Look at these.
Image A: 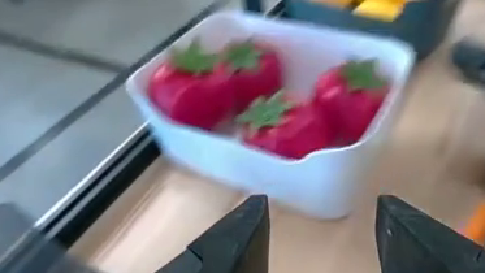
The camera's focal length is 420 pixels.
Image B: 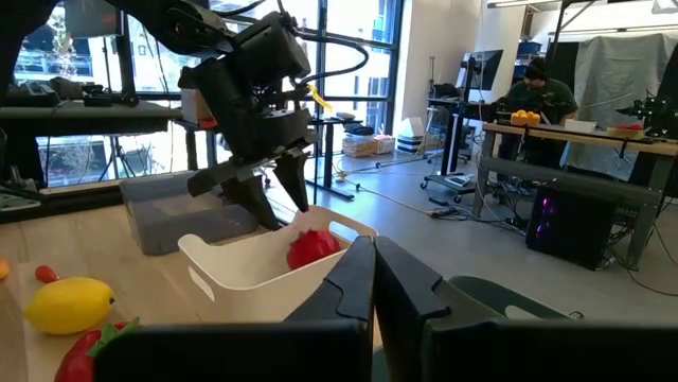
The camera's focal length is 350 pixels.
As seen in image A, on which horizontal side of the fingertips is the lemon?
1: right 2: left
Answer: 1
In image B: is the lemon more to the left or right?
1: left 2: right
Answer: 1
